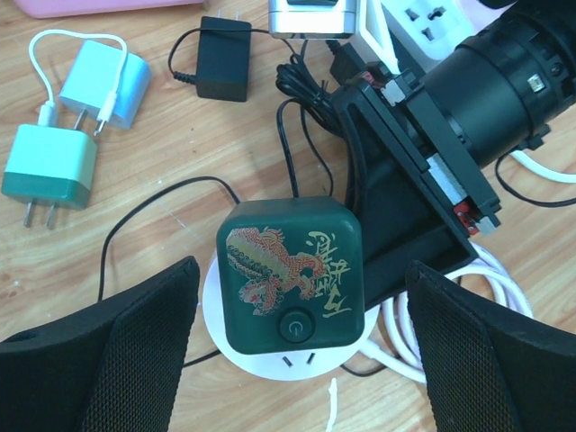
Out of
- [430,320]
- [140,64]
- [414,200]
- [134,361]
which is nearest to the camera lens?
[134,361]

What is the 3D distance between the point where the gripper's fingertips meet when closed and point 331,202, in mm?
36

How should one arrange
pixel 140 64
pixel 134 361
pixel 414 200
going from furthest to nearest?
pixel 140 64
pixel 414 200
pixel 134 361

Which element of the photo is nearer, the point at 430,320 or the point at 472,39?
the point at 430,320

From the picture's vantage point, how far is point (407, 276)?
5.62 inches

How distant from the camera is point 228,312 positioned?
0.498 feet

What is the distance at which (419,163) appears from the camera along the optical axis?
0.169 metres

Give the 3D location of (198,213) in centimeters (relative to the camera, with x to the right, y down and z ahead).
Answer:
(-6.0, -0.1, 26.4)

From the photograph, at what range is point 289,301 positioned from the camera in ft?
0.487

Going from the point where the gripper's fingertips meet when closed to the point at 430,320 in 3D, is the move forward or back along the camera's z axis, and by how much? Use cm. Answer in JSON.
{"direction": "back", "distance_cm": 3.4}

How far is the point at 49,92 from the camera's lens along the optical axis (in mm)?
253

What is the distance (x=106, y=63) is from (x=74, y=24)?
6.2cm

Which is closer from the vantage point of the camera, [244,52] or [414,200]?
[414,200]

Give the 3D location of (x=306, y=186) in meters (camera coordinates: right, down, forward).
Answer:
(0.013, -0.021, 0.278)

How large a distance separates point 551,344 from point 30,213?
0.872 feet

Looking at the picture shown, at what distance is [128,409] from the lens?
90 mm

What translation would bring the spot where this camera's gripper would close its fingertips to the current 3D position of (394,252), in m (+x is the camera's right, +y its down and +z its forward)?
(0.049, -0.002, 0.047)

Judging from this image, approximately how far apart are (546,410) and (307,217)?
0.096m

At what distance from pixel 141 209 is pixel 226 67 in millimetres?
110

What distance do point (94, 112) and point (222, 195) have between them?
0.095 metres

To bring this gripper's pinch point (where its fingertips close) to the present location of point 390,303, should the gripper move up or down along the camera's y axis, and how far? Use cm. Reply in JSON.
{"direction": "down", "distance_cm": 3.9}

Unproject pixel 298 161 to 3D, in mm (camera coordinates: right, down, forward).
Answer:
(8, -39, 281)

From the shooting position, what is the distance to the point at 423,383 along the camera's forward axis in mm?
254

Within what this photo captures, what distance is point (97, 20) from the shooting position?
0.281 m

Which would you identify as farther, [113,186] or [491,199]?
[113,186]

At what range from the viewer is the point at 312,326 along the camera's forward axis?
0.149m

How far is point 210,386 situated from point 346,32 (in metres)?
0.215
